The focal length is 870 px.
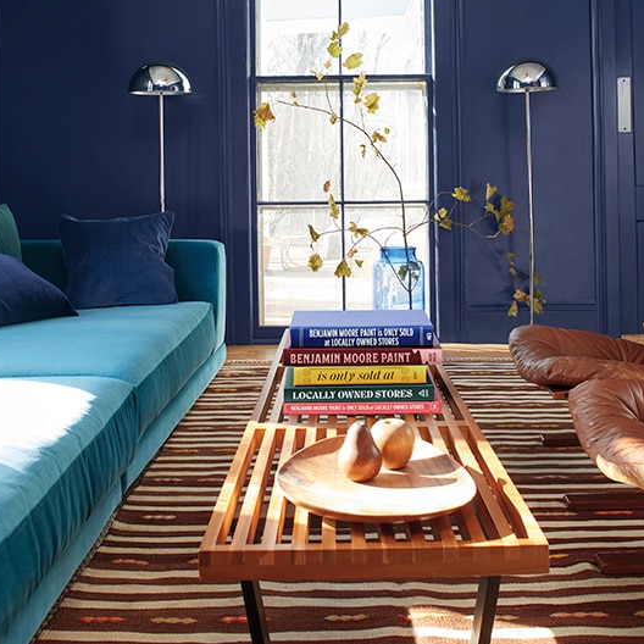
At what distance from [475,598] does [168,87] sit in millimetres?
3609

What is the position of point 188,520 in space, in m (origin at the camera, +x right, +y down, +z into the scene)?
(-0.36, 0.53, 2.34)

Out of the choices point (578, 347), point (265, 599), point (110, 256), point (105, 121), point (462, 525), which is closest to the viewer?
point (462, 525)

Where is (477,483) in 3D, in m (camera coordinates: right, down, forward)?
(0.25, 0.26, 1.42)

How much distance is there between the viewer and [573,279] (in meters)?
5.33

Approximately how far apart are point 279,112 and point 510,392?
8.11 feet

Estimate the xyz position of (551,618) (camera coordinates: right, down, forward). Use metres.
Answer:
(0.45, 0.59, 1.73)

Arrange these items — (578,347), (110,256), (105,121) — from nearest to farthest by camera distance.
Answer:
(578,347), (110,256), (105,121)

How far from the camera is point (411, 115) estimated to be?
17.8ft

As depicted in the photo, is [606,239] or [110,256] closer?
[110,256]

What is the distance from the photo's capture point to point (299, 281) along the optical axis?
17.9ft

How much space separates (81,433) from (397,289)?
3.44m

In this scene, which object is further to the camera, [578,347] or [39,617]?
[578,347]

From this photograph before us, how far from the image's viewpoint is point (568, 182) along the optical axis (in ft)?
17.4

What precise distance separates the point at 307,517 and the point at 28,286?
2.40 metres

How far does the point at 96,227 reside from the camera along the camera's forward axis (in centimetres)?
407

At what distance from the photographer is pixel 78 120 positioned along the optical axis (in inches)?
207

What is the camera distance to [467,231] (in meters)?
5.27

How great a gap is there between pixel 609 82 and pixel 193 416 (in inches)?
134

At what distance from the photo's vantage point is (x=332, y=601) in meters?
1.82

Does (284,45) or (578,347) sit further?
(284,45)

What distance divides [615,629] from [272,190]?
4106 millimetres

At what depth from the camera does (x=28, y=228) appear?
5295mm
